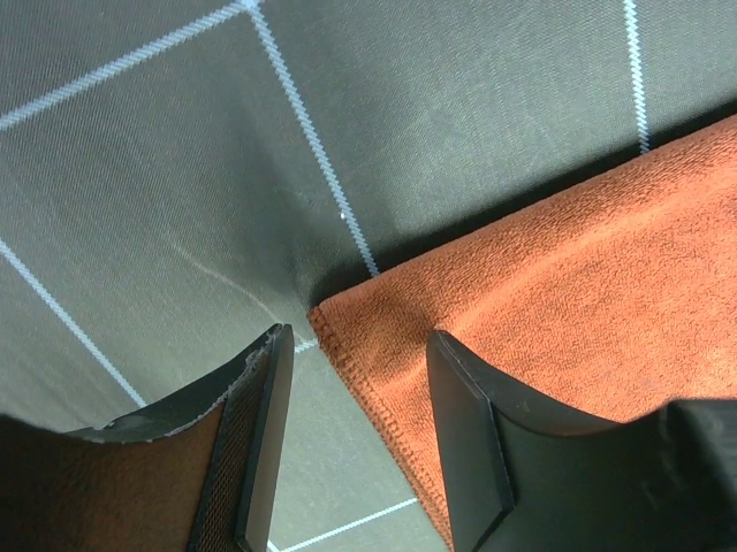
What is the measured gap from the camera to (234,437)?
0.264 ft

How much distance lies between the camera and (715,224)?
0.164 m

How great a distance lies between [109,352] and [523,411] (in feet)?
0.492

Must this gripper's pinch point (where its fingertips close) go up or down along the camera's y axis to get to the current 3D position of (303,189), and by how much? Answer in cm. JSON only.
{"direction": "up", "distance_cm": 4.7}

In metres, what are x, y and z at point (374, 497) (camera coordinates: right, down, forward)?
(0.003, 0.107, 0.219)

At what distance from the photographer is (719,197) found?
0.158 m

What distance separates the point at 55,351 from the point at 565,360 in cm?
19.5

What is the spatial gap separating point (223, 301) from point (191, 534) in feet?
0.334

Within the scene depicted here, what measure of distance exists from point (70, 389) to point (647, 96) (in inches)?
9.07

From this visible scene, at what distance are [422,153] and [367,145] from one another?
1.8cm

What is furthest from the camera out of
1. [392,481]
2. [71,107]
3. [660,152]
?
[392,481]

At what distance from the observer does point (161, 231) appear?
14.7cm

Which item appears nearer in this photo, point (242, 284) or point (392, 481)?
point (242, 284)

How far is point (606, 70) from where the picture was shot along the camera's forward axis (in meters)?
0.143

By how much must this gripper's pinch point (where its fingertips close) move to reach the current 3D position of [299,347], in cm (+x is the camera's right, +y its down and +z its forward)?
(-2.3, 0.9, 2.5)

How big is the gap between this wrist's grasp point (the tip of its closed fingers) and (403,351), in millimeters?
21

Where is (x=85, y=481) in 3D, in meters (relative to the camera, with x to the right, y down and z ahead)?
(-0.028, 0.020, 0.043)

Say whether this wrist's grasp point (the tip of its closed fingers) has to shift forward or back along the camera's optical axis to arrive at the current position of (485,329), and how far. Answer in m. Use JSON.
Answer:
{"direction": "forward", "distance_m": 0.022}

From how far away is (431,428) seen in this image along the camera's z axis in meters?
0.188

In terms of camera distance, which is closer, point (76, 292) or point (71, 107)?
point (71, 107)

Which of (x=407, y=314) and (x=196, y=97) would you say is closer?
(x=196, y=97)

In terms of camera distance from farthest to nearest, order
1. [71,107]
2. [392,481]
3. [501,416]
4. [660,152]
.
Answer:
[392,481]
[660,152]
[71,107]
[501,416]

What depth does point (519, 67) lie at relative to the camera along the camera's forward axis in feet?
0.456

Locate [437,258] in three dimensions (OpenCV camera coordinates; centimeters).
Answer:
(2.3, -0.7, 15.3)

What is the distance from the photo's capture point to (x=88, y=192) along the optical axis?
13.9cm

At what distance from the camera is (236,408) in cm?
8.2

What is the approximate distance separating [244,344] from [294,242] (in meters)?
0.046
